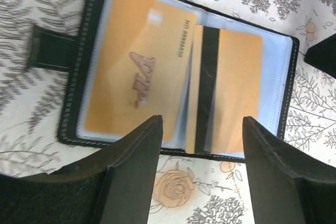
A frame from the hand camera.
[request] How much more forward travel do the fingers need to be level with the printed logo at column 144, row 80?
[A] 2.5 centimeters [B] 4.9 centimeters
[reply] A
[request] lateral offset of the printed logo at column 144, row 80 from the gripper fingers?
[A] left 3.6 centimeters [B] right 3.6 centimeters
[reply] A
